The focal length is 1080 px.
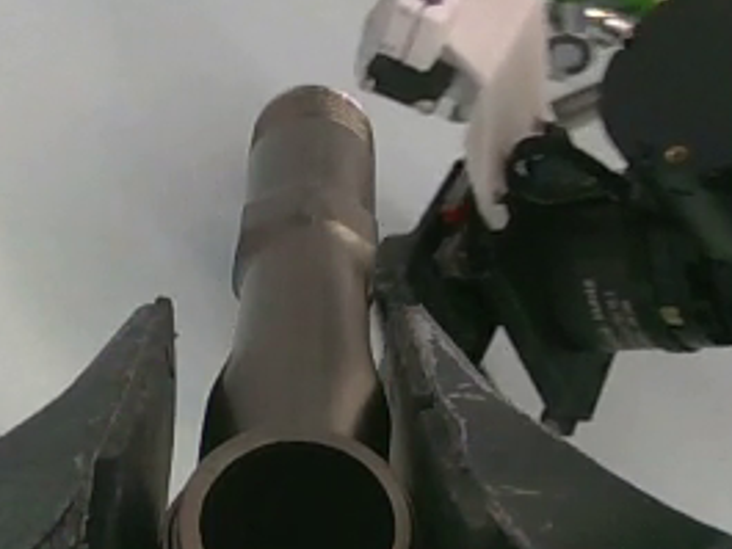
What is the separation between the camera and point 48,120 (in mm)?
451

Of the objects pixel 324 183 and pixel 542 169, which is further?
pixel 542 169

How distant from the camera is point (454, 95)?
1.064 ft

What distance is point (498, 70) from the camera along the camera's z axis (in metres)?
0.318

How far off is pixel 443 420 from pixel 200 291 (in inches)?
13.58

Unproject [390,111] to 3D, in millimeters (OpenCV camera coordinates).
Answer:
(12, -80, 527)

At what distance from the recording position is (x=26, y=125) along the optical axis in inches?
17.54

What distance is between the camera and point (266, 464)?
96 mm

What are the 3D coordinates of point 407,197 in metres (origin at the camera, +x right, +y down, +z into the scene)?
(0.019, -0.037, 0.505)

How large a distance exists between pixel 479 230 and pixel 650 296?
5.5 centimetres

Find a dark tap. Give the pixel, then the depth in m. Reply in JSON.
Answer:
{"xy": [307, 249], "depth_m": 0.135}

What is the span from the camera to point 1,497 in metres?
0.080

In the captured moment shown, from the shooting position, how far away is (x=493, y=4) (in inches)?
12.87

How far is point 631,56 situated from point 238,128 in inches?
9.75

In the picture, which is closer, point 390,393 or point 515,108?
point 390,393

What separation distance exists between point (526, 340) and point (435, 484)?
0.270 metres

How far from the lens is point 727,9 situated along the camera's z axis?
0.263 metres

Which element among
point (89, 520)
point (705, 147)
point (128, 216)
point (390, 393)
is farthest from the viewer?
point (128, 216)
